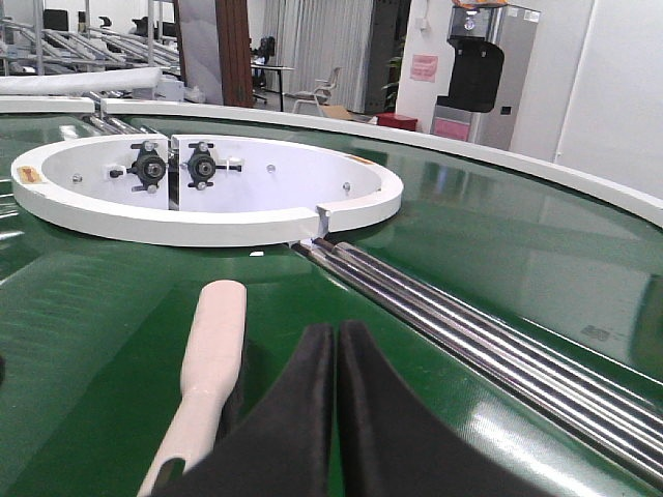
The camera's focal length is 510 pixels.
Prompt: Work out how far the spot at pixel (234,33) is from the camera's viewpoint. Measure in m.
Response: About 1.919 m.

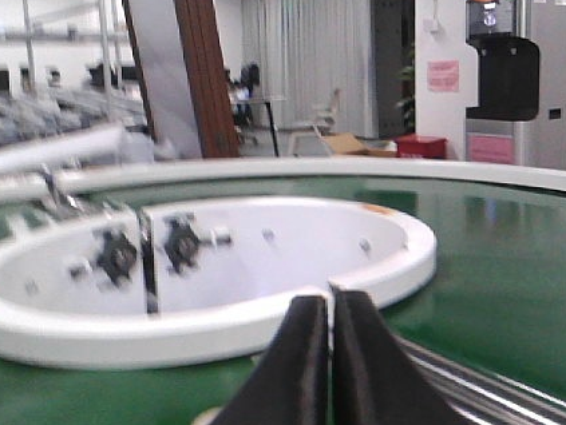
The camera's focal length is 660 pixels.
Prompt: Work out how far the spot at pixel (463,165) is from the camera's viewpoint. Measure in m.
Response: About 1.539 m.

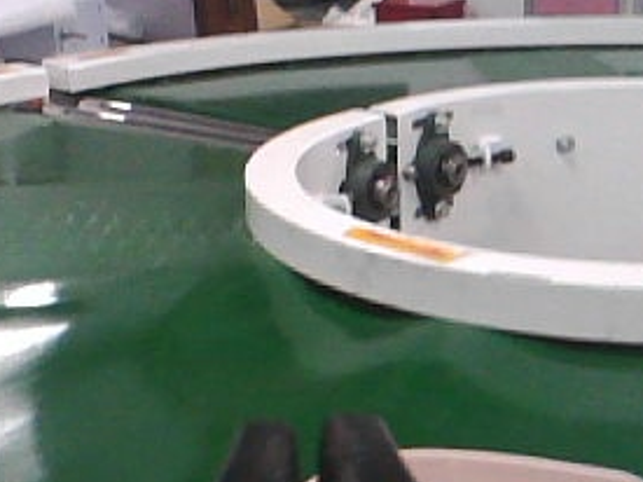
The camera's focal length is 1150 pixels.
Prompt: Work out how far the spot at pixel (298,317) is from the camera's viewpoint. Measure in m.
Response: About 0.679 m.

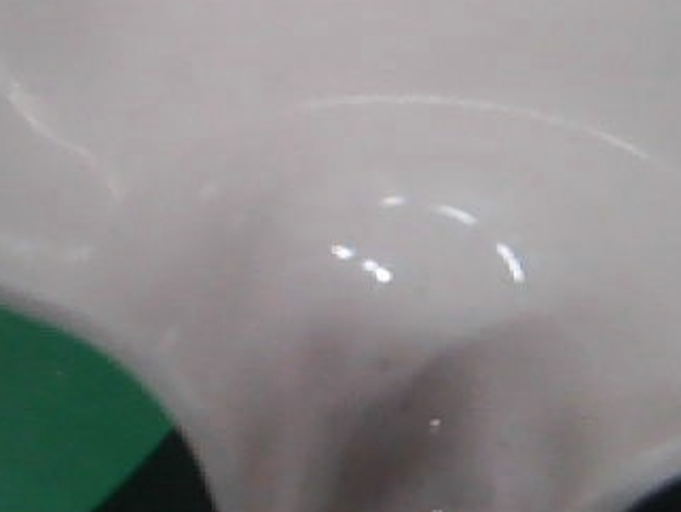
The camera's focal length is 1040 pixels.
Prompt: Work out how far the spot at pixel (415,195) is from the camera's viewpoint. Measure in m.
Response: About 0.118 m.

